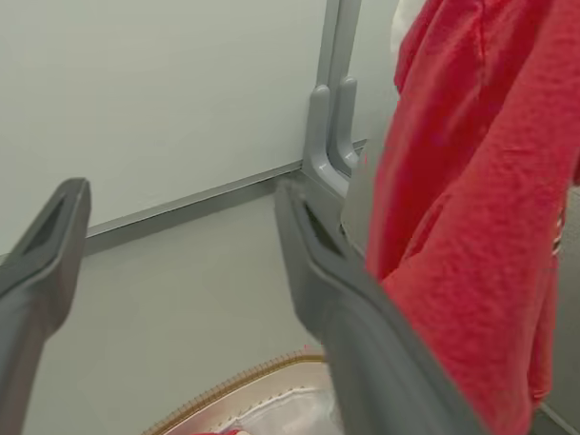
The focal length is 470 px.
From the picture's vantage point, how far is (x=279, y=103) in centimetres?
83.5

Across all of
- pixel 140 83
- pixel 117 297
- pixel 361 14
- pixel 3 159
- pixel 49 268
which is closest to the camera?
pixel 49 268

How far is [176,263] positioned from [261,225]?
0.186 metres

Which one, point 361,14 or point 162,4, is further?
point 361,14

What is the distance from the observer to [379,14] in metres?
0.868

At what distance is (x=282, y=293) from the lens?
2.567 feet

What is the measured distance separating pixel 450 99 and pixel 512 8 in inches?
1.65

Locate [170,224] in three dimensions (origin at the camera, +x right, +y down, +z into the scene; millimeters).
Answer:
(-223, 14, 873)

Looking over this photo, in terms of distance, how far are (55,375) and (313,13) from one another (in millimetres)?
684

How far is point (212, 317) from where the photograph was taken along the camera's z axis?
0.728 meters

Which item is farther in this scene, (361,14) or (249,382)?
(361,14)

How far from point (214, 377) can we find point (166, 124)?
380 millimetres

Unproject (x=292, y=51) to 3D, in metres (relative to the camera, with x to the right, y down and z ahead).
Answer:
(0.007, -0.279, 0.787)

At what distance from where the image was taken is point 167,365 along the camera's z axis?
0.652 meters

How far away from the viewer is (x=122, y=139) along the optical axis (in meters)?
0.674

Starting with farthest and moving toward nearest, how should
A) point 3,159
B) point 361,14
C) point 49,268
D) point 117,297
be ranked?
point 361,14 > point 117,297 > point 3,159 > point 49,268

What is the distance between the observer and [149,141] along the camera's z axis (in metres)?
0.706

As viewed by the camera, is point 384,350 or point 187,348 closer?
point 384,350

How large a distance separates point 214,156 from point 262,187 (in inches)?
7.93

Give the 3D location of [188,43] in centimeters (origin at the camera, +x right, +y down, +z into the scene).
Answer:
(-14.4, -25.7, 65.5)

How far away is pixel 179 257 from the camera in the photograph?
810mm

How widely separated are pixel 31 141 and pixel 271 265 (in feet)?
1.452

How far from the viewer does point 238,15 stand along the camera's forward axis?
683 millimetres
